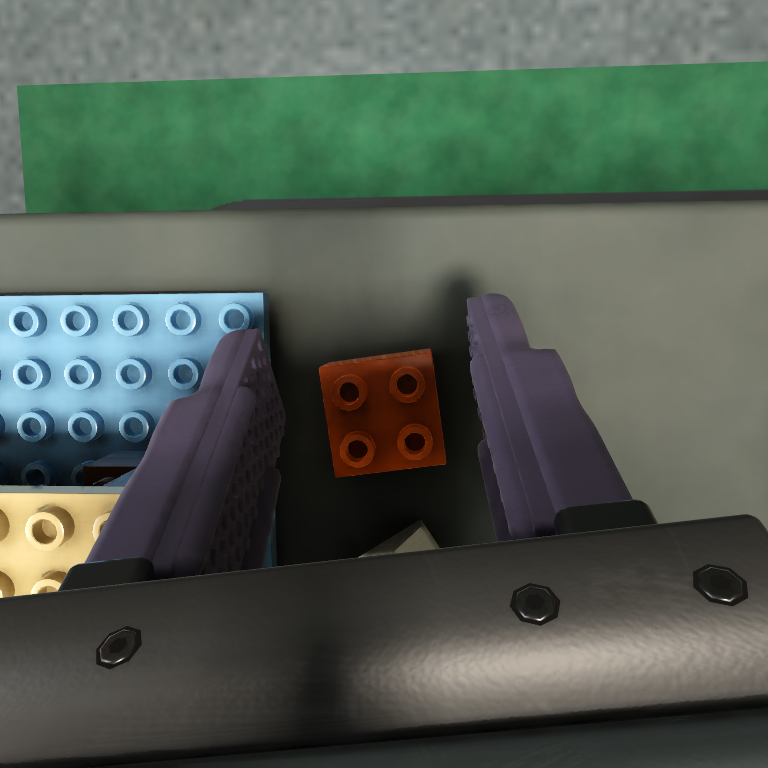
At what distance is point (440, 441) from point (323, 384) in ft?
0.12

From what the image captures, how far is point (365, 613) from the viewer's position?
61mm

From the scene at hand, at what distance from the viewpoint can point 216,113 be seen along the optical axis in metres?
0.92

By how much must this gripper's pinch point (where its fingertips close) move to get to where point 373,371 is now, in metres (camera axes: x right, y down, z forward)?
(0.000, 0.003, 0.011)

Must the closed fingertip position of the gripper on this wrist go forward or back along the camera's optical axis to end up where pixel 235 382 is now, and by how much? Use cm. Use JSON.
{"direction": "back", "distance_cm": 2.7}

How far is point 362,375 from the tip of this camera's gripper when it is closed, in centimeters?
1.2

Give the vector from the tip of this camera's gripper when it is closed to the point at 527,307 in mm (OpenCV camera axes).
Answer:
(46, -17, 26)

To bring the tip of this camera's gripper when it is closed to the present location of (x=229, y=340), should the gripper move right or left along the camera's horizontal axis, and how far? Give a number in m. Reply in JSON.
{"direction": "left", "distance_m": 0.034}

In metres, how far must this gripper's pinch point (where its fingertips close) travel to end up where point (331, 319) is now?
0.04

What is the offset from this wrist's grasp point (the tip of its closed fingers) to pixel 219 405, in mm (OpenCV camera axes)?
(-30, 10, -34)

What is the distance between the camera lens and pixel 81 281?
18.6 cm

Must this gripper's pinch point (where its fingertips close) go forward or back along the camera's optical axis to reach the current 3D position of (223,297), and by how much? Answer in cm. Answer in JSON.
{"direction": "forward", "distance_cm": 2.4}

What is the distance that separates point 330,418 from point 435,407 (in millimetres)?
29

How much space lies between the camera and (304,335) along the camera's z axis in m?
0.18

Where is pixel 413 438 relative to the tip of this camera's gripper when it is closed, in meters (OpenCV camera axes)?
(0.011, 0.021, 0.012)

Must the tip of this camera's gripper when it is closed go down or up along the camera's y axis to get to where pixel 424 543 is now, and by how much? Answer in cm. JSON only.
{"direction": "down", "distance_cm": 5.4}

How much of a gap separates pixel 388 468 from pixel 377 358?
0.102 ft

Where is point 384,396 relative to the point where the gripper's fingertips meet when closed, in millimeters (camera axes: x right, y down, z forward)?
(3, 9, 12)

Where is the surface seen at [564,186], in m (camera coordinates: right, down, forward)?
(0.272, -0.297, 0.899)

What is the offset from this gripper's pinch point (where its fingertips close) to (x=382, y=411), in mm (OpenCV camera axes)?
(3, 14, 12)
